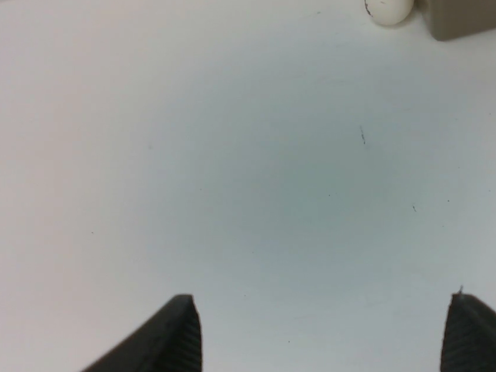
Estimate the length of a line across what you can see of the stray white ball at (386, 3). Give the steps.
True span ~ 3.8 cm
Edges: (365, 3), (413, 3)
Span in the image = 413 - 365 = 48 px
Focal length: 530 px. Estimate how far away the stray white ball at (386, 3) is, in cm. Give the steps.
Depth = focal length * true span / span in the image = 530 * 3.8 / 48 = 42.0 cm
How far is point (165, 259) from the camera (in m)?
0.36
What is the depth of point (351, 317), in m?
0.33
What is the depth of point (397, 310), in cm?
33.1
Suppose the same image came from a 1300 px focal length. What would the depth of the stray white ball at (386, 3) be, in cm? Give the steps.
Depth = focal length * true span / span in the image = 1300 * 3.8 / 48 = 102.9 cm
